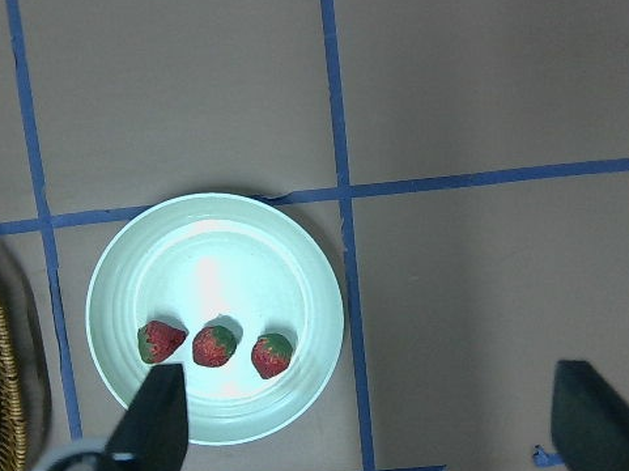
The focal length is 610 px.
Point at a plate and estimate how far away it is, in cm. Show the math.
Position in the image: (204, 259)
Edges: (100, 256), (330, 376)
Apparent size = sqrt((330 - 100)**2 + (376 - 256)**2) = 259 px
Physical size ~ 19.8 cm
Distance = focal length * physical size / apparent size = 610 * 19.8 / 259 = 46.6 cm
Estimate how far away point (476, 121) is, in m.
0.47
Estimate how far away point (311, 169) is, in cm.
47.7
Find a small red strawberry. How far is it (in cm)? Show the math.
Position in the image: (158, 339)
Edges: (140, 351), (175, 328)
Apparent size = sqrt((175 - 140)**2 + (351 - 328)**2) = 42 px
Physical size ~ 3.1 cm
Distance = focal length * physical size / apparent size = 610 * 3.1 / 42 = 45.0 cm
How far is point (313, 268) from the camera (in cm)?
47.2
